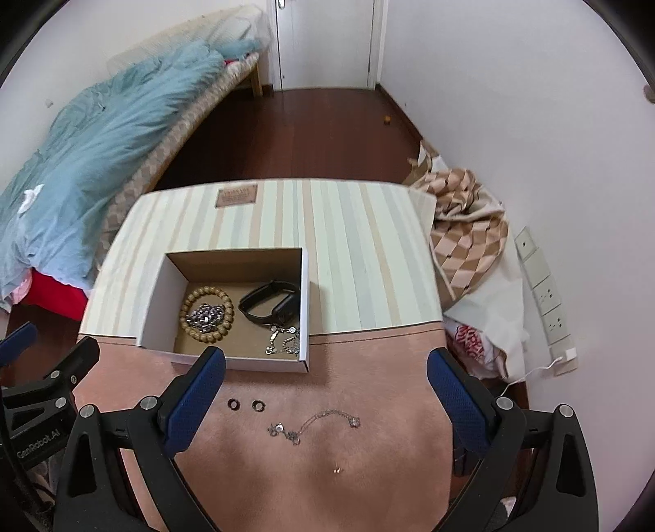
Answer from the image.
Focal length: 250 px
### Report the depth value at the spot at (x=432, y=110).
[A] 175.2 cm
[B] 104.2 cm
[B] 104.2 cm

### Work out how far the spot at (x=414, y=98) is from the camera's viewpoint.
[A] 121.5 cm
[B] 236.8 cm
[A] 121.5 cm

### The spot at (x=377, y=431) closer than 10 cm to the lens?
[A] No
[B] Yes
[A] No

### What depth does the camera see the spot at (x=185, y=348) at?
[A] 27.4 cm
[B] 14.0 cm
[A] 27.4 cm

### Checking: how far is the spot at (x=414, y=98) from the spot at (x=377, y=431)?
[A] 170.2 cm
[B] 316.5 cm
[A] 170.2 cm

